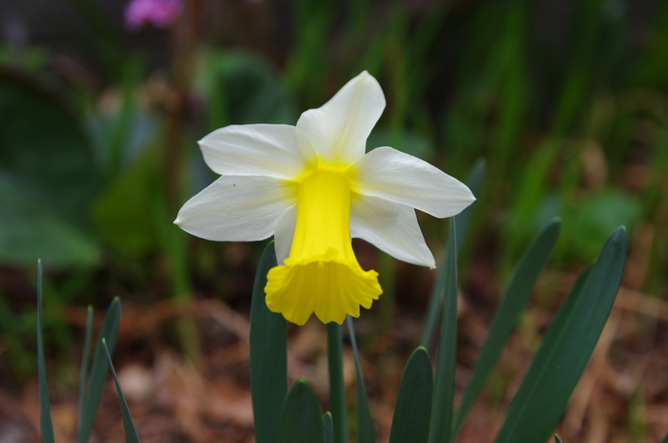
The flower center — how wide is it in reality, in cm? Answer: 2.7 cm
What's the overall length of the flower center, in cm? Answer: 3.8 cm
